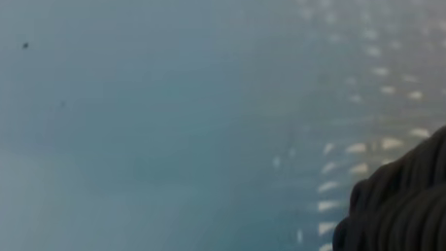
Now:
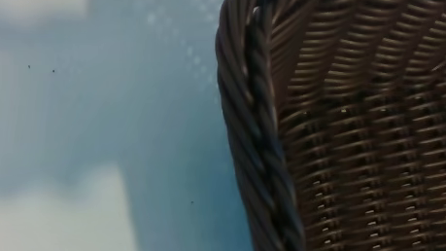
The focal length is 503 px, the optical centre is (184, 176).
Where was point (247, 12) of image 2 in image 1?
moved
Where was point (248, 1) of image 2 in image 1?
moved
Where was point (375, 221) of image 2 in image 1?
out of view
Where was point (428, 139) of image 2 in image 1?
out of view
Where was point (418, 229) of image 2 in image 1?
out of view
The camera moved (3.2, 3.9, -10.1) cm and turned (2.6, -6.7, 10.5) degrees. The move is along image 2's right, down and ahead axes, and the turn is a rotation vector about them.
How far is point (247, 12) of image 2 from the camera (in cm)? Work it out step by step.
Match in image 1: it moved, so can't triangulate
Estimated depth ≈ 11.6 cm
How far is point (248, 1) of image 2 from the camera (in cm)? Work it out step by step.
Match in image 1: it moved, so can't triangulate
Estimated depth ≈ 11.6 cm
